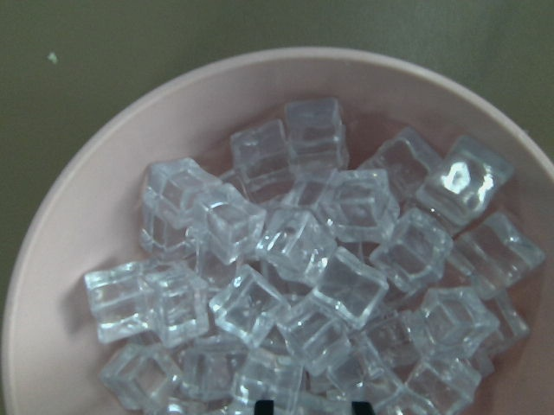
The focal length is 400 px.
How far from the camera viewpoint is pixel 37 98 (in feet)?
0.747

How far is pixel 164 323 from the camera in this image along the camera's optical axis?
16.0 cm

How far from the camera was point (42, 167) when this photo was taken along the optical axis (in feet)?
0.746

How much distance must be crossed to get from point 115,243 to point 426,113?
0.135 meters

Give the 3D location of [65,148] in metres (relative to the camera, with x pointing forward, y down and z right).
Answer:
(0.227, -0.033, -0.121)

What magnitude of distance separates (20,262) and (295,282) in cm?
9.8

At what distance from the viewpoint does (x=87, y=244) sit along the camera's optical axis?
0.512ft

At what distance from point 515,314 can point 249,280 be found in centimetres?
10.9

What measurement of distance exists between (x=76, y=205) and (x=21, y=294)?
3.4 cm

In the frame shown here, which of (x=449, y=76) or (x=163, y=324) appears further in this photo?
(x=449, y=76)

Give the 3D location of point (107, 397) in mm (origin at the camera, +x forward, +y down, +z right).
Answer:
(166, 80, -71)

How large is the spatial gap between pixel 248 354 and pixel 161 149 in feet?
0.298

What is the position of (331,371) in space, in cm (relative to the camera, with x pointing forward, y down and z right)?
(16.4, 6.8, 2.2)

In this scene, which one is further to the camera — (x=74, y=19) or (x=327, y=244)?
(x=74, y=19)

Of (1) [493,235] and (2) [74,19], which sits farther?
(2) [74,19]

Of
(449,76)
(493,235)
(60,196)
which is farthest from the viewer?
(449,76)

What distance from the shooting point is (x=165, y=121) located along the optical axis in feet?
0.474

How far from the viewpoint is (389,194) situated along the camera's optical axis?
0.520 feet

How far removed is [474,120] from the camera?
13.8 cm

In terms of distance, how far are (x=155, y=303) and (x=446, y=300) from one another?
11.7 cm

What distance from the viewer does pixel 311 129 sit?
0.163 metres

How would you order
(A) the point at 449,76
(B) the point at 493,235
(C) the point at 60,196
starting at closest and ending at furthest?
(C) the point at 60,196 < (B) the point at 493,235 < (A) the point at 449,76

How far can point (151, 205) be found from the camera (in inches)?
6.67
